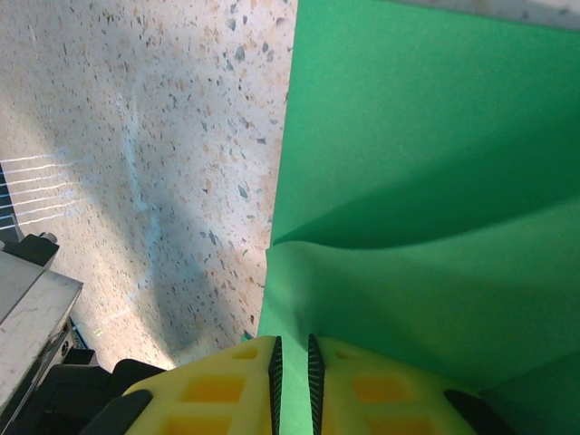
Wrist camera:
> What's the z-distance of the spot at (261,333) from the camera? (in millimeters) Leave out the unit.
110
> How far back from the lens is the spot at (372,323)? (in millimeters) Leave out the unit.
76
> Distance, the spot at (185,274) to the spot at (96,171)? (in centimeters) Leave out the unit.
9.2
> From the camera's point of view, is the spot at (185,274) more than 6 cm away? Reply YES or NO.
YES.
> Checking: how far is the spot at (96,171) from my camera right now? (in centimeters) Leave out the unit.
19.0
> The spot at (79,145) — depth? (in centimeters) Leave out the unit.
20.0
